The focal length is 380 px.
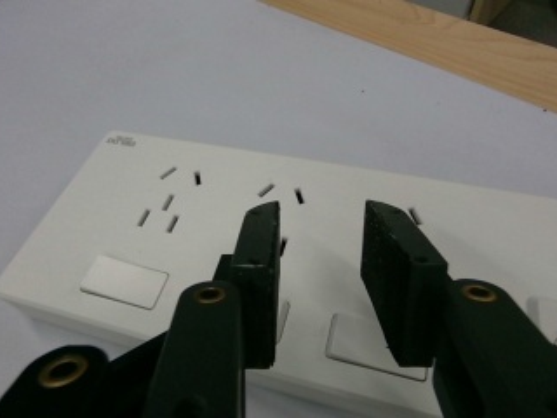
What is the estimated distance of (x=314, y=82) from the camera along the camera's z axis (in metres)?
0.23

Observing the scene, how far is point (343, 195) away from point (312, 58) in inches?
5.24

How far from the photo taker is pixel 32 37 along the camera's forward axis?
293mm

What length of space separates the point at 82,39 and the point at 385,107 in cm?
22.9

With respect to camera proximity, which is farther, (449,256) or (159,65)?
(159,65)

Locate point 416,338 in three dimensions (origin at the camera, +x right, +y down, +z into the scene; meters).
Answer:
(0.028, 0.026, 0.075)

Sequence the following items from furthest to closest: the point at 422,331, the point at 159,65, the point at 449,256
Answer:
the point at 159,65 > the point at 449,256 > the point at 422,331

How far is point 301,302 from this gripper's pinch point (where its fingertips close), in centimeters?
2.7

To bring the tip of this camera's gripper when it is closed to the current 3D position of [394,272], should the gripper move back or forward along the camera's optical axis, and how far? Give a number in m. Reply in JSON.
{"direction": "back", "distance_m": 0.033}

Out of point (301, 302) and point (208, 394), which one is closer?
point (208, 394)

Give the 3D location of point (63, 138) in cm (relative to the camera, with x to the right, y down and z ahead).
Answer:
(-12.4, -4.1, 22.1)

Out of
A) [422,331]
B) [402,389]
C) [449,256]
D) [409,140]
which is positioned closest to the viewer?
[422,331]

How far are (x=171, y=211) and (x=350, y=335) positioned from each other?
8.3 cm

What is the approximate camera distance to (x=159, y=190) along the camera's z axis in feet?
0.52

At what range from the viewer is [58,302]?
0.13 m

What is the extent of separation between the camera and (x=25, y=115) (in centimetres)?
23.7

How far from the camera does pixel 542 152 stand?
180mm

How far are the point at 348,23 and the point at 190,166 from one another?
0.21m

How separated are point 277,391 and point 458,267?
0.07 meters

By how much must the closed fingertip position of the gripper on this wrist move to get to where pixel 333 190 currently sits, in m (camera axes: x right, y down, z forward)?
(0.009, -0.014, 0.037)

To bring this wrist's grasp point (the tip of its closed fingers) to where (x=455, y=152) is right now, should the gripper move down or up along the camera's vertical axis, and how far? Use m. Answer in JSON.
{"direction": "up", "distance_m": 0.035}

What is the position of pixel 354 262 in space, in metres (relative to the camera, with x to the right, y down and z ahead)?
(0.026, 0.018, 0.130)

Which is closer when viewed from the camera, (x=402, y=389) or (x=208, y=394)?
(x=208, y=394)

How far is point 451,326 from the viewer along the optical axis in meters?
0.07

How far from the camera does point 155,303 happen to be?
0.422 feet

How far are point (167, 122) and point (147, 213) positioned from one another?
0.09 meters

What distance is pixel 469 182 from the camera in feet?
0.57
